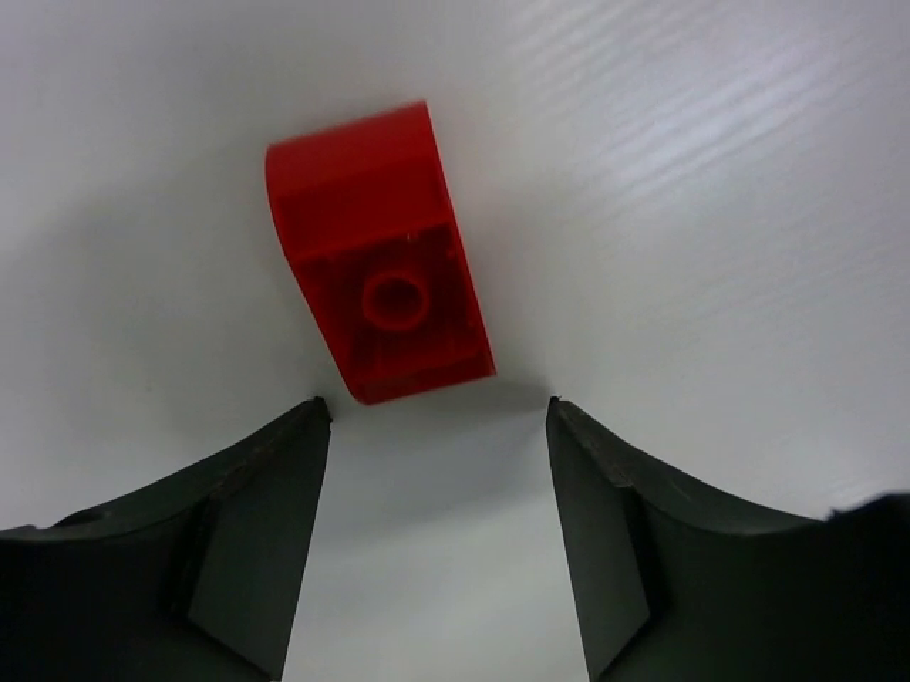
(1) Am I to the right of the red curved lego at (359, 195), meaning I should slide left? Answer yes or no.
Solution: Yes.
